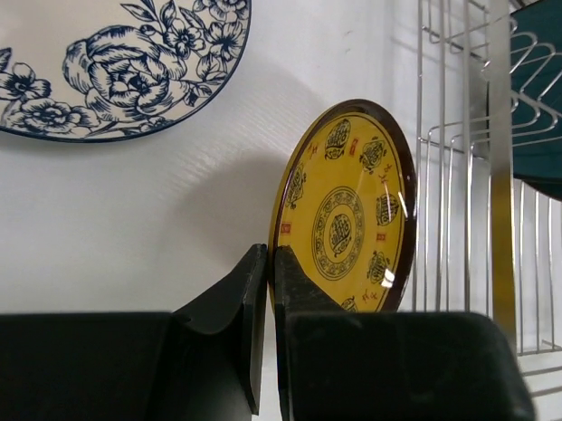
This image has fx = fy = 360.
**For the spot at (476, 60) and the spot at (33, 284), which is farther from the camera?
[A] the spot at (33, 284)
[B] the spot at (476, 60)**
B

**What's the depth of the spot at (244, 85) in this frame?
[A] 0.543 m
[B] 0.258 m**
B

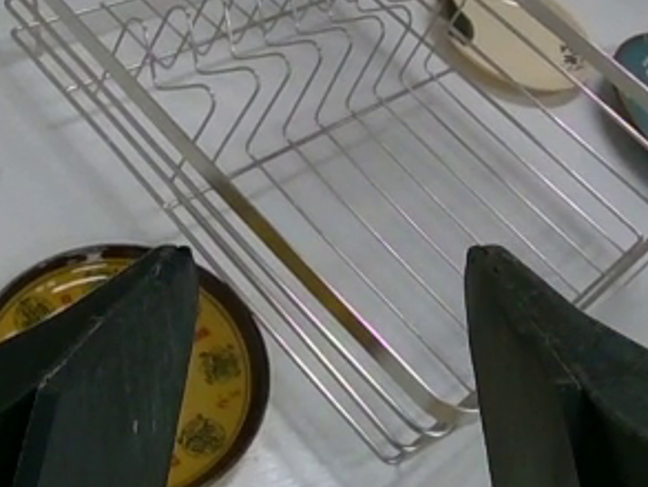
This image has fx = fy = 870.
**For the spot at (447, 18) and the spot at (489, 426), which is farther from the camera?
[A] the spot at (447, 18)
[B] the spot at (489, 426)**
A

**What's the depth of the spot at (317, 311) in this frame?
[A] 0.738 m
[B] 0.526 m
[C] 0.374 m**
B

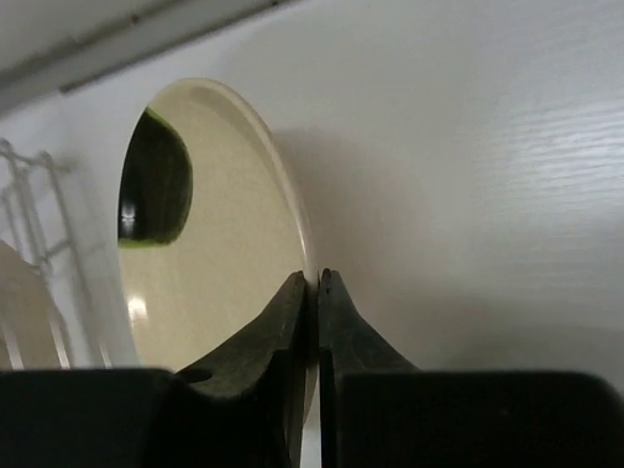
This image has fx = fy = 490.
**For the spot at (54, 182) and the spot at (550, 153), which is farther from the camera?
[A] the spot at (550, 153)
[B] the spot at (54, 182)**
B

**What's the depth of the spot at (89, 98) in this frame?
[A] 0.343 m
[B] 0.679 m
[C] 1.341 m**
A

